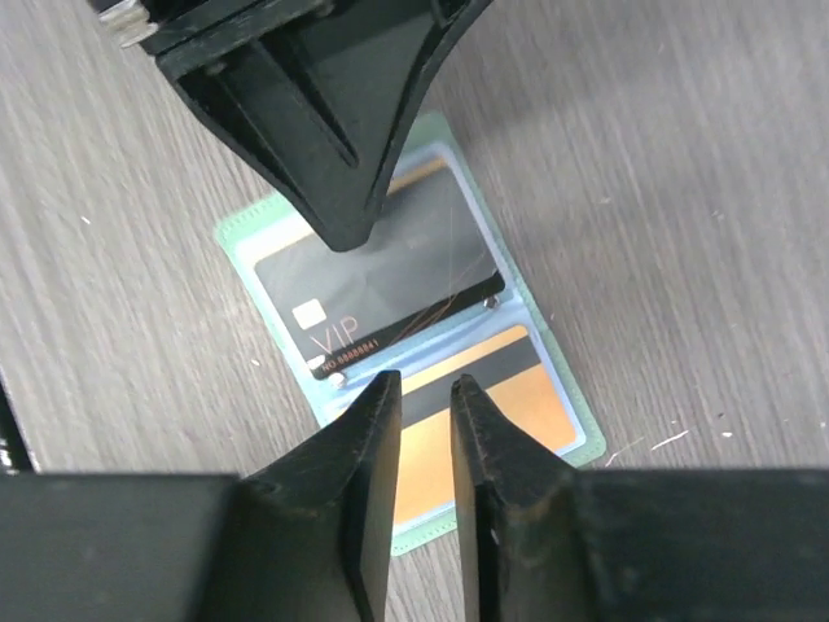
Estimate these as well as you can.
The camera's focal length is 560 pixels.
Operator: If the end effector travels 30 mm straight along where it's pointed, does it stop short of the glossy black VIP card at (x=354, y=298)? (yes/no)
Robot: Yes.
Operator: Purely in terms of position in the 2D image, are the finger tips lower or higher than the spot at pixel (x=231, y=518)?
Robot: Higher.
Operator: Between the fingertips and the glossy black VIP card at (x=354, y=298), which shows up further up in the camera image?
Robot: The glossy black VIP card at (x=354, y=298).
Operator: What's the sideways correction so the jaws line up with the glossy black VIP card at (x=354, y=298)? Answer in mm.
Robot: 28 to the left
